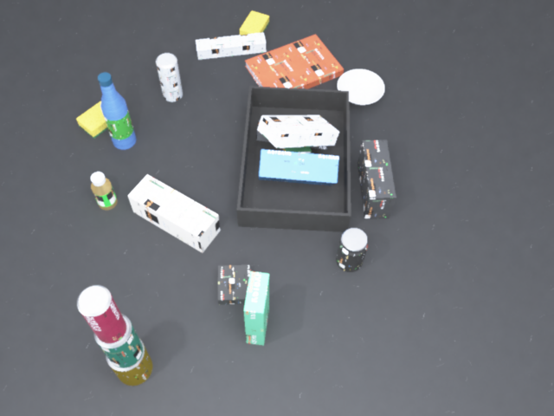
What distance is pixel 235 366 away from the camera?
4.164ft

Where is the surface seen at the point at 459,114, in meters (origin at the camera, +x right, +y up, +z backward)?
(0.492, 0.251, -1.638)

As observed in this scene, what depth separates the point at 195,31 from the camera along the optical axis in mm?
1791

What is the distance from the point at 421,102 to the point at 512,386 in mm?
777

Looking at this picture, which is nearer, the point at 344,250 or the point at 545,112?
the point at 344,250

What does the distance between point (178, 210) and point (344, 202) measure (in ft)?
1.300

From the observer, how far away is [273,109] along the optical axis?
5.361 ft

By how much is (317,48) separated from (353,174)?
0.428 m

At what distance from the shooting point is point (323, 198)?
1.488 m

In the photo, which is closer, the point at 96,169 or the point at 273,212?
the point at 273,212

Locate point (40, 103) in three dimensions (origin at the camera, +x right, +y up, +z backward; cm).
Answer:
(-63.9, 28.1, -163.7)

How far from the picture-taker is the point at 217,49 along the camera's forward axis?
1.712 meters

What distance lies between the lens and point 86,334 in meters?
1.300

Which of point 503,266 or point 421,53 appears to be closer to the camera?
point 503,266

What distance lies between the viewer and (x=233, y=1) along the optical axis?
1863 mm

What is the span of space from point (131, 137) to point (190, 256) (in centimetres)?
36.5

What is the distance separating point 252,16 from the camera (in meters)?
1.787
